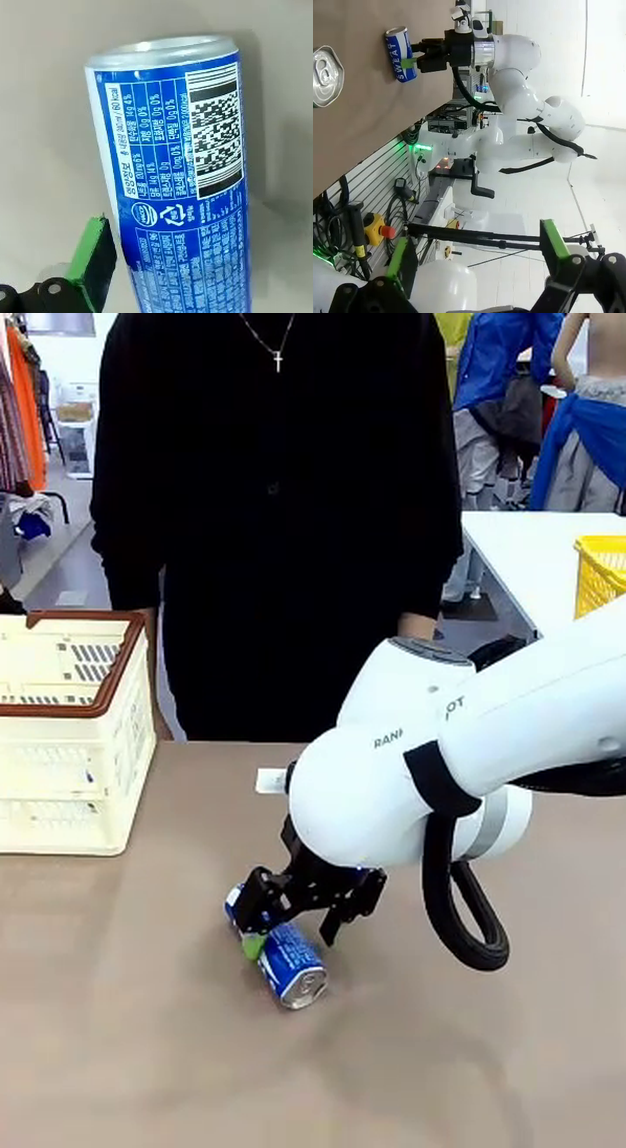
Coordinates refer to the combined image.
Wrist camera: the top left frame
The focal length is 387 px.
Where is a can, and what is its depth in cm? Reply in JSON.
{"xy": [177, 203], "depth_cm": 12.4}
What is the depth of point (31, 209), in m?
0.224
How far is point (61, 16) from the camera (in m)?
0.173
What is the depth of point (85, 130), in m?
0.188
